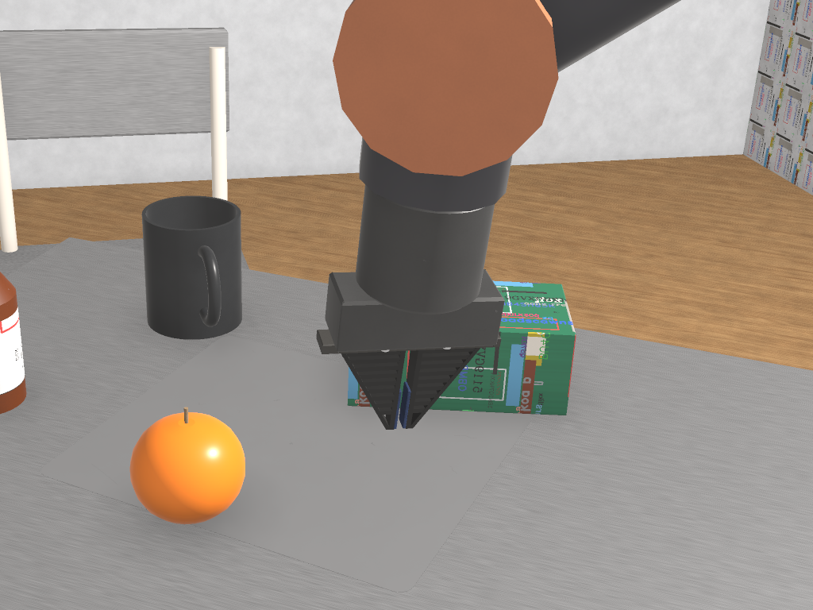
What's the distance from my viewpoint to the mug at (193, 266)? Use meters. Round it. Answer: approx. 0.9 m
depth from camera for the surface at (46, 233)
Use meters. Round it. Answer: approx. 3.4 m
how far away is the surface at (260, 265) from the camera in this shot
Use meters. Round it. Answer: approx. 3.3 m
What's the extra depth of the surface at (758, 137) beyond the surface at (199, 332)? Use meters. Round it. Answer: approx. 3.4 m
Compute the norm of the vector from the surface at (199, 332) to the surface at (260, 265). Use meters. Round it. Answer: approx. 2.3 m
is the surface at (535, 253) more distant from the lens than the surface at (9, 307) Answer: yes
